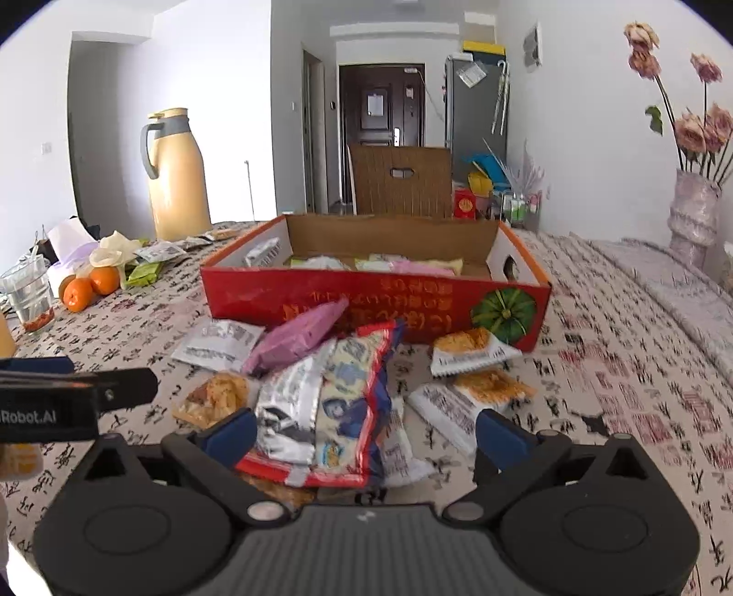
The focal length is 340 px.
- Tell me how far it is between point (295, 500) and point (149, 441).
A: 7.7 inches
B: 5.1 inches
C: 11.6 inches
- B
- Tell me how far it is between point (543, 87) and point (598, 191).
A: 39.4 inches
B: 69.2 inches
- A
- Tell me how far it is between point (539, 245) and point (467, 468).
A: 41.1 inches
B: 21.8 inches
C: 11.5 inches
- B
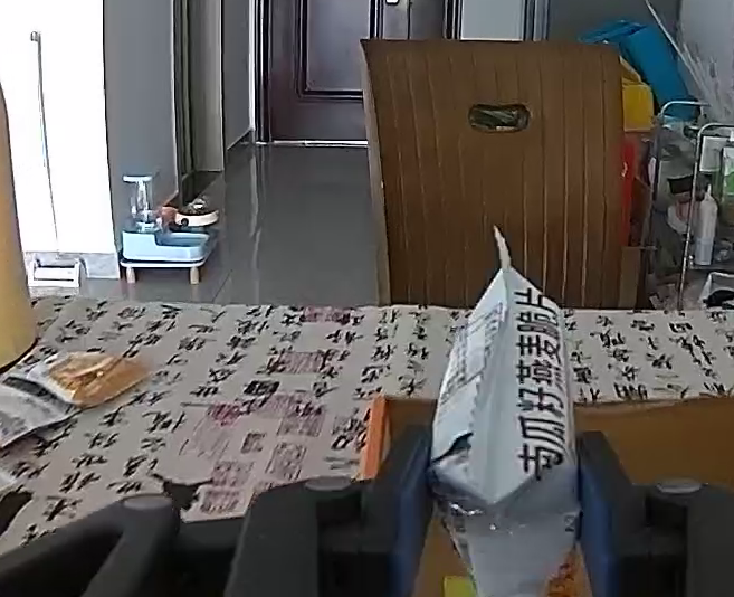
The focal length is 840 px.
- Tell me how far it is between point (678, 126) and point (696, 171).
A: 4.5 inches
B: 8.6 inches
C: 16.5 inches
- B
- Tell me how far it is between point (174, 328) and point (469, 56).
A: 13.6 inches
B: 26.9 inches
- B
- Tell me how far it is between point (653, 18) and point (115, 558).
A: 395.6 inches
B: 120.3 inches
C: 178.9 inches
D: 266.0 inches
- B
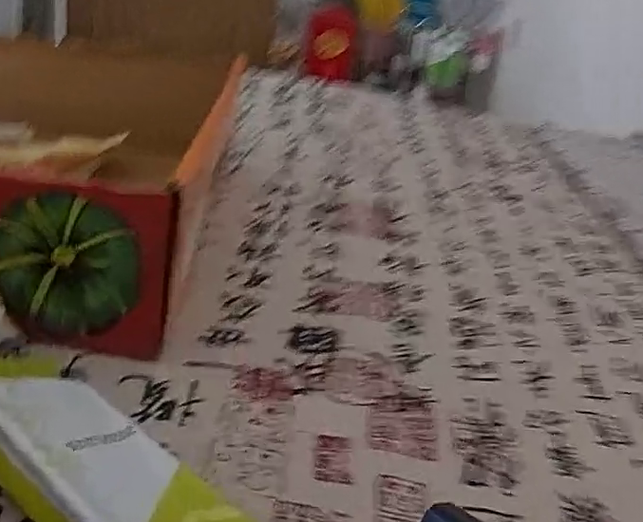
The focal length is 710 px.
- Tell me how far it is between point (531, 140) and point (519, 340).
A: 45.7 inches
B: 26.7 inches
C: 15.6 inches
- C
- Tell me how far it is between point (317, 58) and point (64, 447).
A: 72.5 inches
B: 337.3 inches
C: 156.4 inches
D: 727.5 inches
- A
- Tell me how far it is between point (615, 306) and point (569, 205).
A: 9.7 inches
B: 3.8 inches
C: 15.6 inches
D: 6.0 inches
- D
